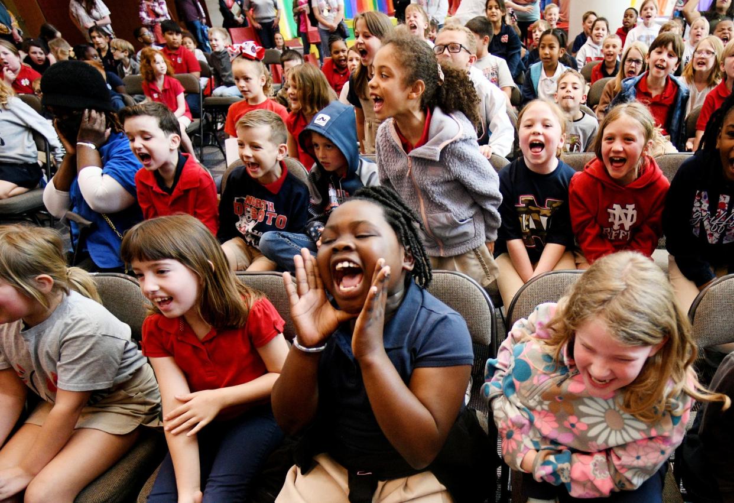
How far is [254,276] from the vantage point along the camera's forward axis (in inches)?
61.7

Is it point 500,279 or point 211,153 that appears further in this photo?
point 211,153

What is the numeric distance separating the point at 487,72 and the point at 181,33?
4015mm

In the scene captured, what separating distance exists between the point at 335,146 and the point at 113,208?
3.37 feet

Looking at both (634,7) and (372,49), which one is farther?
(634,7)

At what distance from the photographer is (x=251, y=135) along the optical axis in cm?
210

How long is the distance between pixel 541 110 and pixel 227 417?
170cm

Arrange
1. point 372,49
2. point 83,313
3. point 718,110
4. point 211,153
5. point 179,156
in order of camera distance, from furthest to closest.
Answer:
point 211,153
point 372,49
point 179,156
point 718,110
point 83,313

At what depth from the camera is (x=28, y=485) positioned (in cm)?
126

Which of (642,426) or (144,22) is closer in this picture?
(642,426)

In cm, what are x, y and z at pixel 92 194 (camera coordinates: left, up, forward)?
(117, 24, 206)

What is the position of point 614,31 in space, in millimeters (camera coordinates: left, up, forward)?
(-3833, 3416, 7508)

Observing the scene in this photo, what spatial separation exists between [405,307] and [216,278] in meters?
0.56

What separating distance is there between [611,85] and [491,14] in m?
1.96

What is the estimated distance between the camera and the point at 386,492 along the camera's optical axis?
112cm

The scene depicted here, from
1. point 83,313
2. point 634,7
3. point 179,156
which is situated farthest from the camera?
point 634,7

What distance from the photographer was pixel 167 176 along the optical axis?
216 cm

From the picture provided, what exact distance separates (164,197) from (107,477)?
1.19 metres

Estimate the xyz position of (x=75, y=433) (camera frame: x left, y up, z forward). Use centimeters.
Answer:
(82, -51, 137)

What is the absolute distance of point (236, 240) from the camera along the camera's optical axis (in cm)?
227

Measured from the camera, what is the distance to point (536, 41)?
557 cm

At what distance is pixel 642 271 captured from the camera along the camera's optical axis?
0.98m

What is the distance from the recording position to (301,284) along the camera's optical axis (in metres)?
1.02
